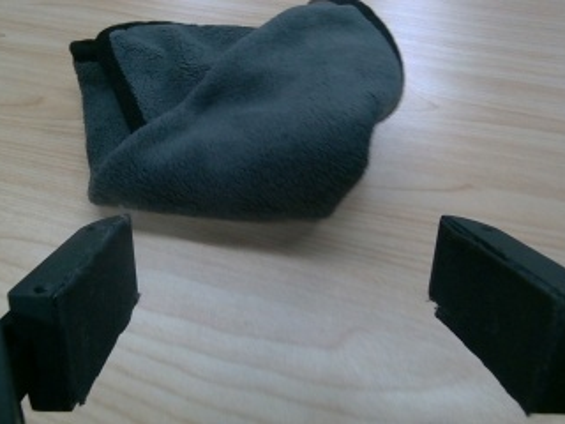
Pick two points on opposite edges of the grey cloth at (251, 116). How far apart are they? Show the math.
Physical size ~ 17.1 cm
Endpoints: (87, 135), (398, 101)
Apparent size = sqrt((398 - 87)**2 + (135 - 101)**2) = 313 px
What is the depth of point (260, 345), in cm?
16.7
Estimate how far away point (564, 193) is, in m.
0.207
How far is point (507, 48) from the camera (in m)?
0.278
